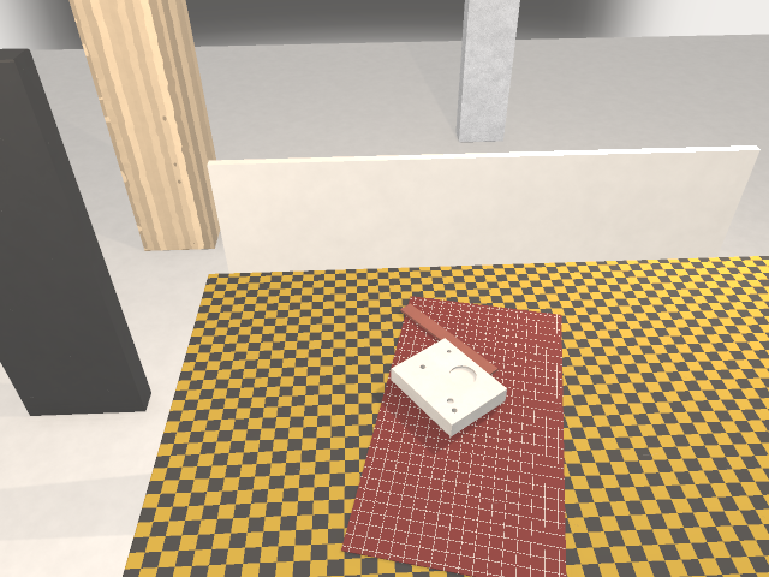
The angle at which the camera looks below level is 39°.
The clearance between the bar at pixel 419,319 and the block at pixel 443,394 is 0.01 m.
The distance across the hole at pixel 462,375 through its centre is 0.04 m.
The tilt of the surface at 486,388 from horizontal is 0°.
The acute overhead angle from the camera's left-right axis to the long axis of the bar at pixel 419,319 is 50°.
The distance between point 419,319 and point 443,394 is 0.20 m.
